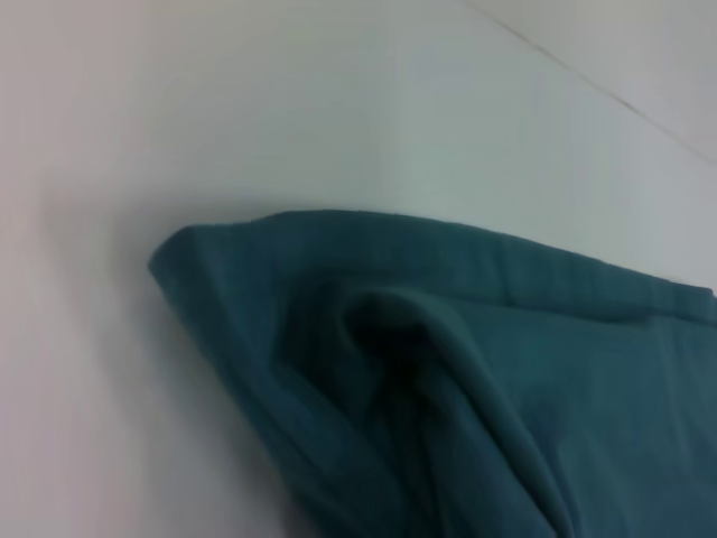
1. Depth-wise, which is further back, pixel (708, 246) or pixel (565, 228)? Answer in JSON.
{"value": "pixel (708, 246)"}
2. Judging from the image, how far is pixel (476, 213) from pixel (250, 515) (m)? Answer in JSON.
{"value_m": 0.177}
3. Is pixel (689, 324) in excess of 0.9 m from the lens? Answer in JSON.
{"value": false}
